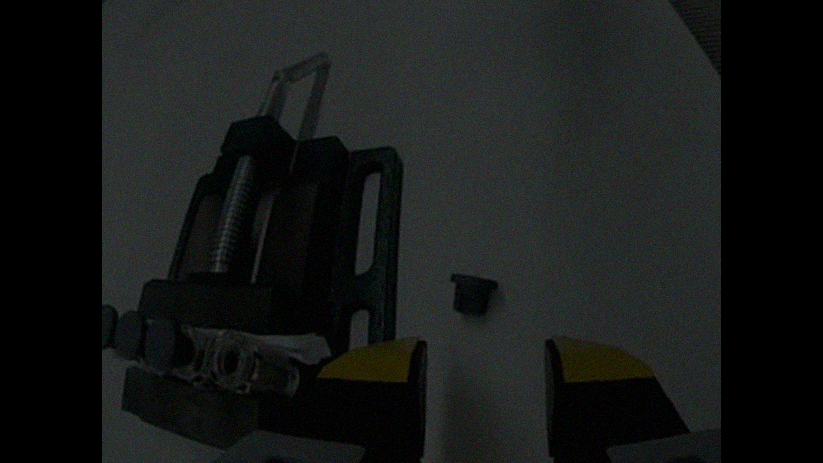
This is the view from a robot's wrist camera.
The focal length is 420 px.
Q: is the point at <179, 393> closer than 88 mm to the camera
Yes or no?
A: no
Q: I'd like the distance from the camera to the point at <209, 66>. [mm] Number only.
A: 335
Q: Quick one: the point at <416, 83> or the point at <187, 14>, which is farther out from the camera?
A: point at <187, 14>
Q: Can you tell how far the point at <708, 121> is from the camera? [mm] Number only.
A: 169
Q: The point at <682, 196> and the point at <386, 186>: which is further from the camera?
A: point at <386, 186>
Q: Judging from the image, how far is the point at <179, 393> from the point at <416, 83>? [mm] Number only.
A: 206
